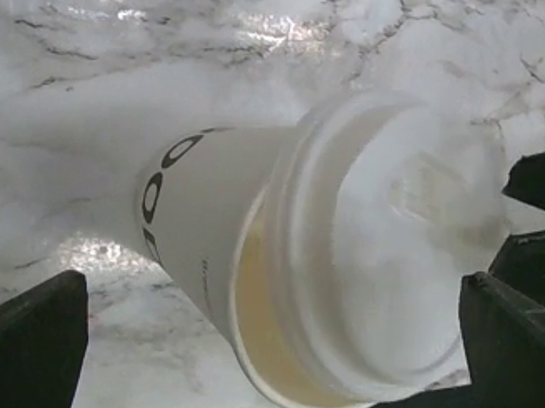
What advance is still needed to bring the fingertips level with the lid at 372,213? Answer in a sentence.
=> In the gripper's forward direction, the gap from the tips to the lid at 372,213 measures 2.3 centimetres.
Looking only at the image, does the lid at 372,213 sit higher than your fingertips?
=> Yes.
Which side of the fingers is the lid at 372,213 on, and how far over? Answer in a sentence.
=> Measured left/right from the fingertips, the lid at 372,213 sits 2.4 centimetres to the right.
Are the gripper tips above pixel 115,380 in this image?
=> Yes.
